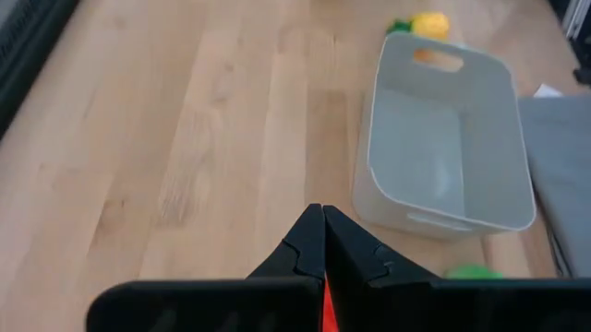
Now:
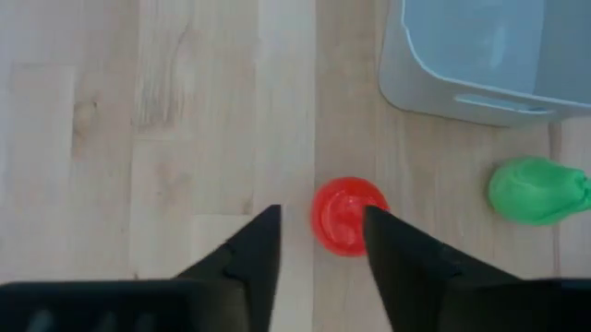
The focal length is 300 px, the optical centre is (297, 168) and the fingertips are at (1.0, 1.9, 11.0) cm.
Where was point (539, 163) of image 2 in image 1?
[477, 269]
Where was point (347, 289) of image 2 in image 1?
out of view
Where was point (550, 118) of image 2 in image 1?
[476, 234]
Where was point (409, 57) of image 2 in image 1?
[373, 186]
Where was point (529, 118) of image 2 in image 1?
[464, 234]
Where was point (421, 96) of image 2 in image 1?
[383, 213]
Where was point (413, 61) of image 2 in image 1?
[376, 189]
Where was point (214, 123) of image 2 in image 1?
[220, 225]
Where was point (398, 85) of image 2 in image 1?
[366, 205]
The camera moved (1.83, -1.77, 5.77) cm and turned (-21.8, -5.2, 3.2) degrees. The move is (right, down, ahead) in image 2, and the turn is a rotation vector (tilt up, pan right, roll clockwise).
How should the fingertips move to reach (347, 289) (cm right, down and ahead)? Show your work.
Match in image 1: out of view, so can't triangulate
Estimated depth ≈ 23.6 cm
Right of the camera = (x - centre x) · depth / focal length = (347 - 297) · 23.6 / 300 = 3.9 cm
Down from the camera = (y - centre y) · depth / focal length = (289 - 168) · 23.6 / 300 = 9.5 cm
Offset = (right, down, depth) - fingertips = (3.9, 9.5, 23.6) - (1.0, 1.9, 11.0) = (2.9, 7.6, 12.6) cm
Between the fingers? no
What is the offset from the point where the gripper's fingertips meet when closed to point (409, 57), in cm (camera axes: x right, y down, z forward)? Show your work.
Match in image 1: (373, 186)
Lens distortion: small
Corrected for the turn = (373, 186) rotated by (21.8, 5.2, -3.2) degrees = (406, 62)
Disparity in y = 62 - 57 = 5 px, too small to triangulate
Estimated depth ≈ 16.9 cm
Right of the camera = (x - centre x) · depth / focal length = (409 - 297) · 16.9 / 300 = 6.3 cm
Down from the camera = (y - centre y) · depth / focal length = (57 - 168) · 16.9 / 300 = -6.3 cm
Offset = (right, down, depth) - fingertips = (6.3, -6.3, 16.9) - (1.0, 1.9, 11.0) = (5.3, -8.2, 5.9) cm
Between the fingers? no
